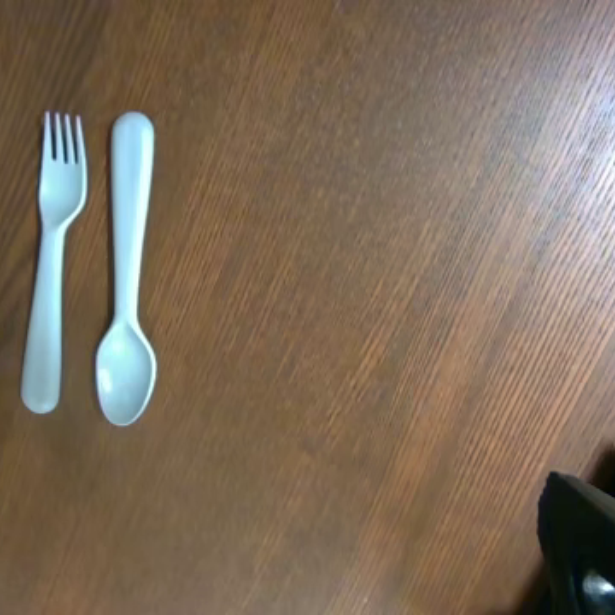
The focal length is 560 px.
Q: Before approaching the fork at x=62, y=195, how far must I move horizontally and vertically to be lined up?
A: Left: 3.8 inches, then up: 0.1 inches.
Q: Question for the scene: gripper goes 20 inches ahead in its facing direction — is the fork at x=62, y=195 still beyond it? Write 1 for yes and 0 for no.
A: 0
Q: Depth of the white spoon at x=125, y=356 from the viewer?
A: ~11.6 inches.
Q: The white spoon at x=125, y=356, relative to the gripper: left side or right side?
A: Left.
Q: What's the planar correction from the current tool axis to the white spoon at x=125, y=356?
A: Left: 2.5 inches, then down: 3.0 inches.
